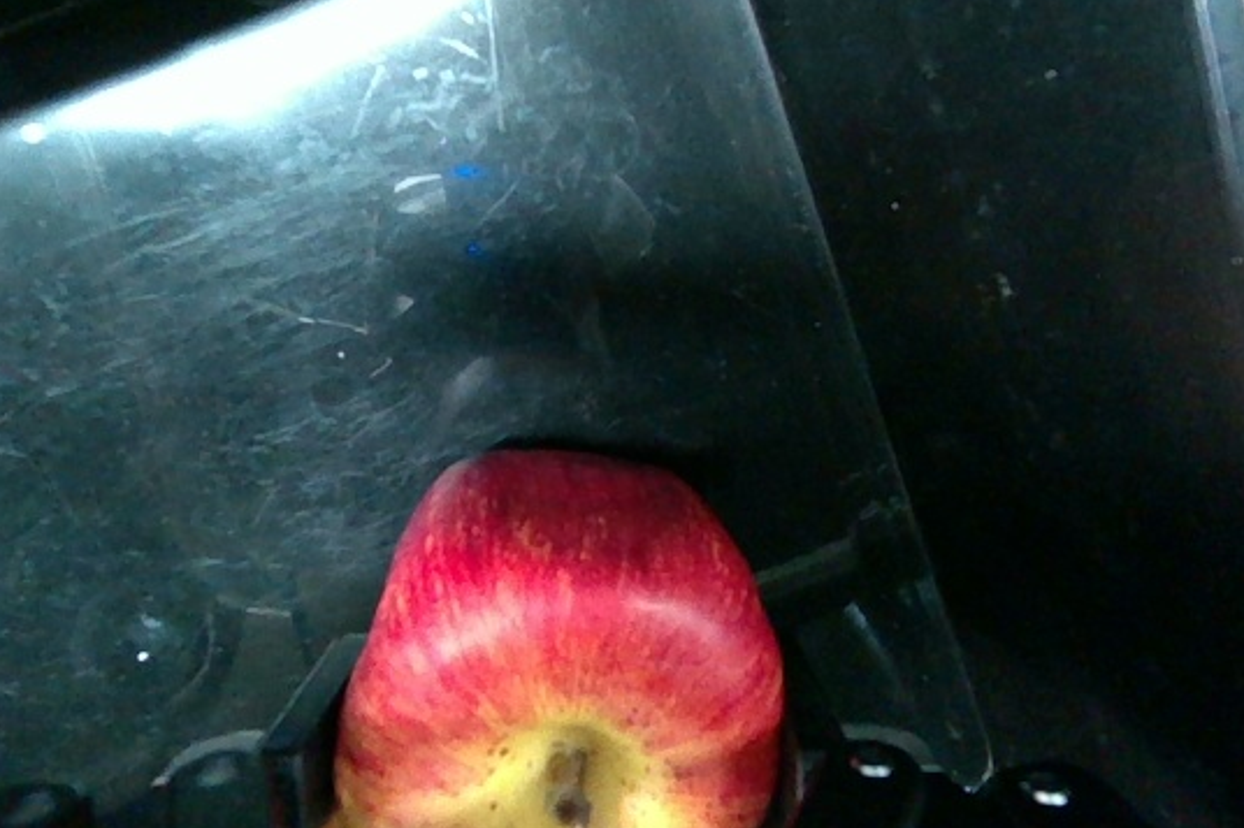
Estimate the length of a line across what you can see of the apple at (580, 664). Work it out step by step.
Physical size ~ 5.7 cm
Endpoints: (358, 664), (780, 664)
Size in pixels = 780 - 358 = 422 px
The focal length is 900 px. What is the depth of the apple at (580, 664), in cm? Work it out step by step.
Distance = focal length * physical size / size in pixels = 900 * 5.7 / 422 = 12.2 cm
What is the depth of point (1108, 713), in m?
0.139
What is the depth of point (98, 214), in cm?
15.6
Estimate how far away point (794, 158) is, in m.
0.170
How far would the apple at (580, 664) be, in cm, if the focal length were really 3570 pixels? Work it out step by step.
Distance = focal length * physical size / size in pixels = 3570 * 5.7 / 422 = 48.2 cm
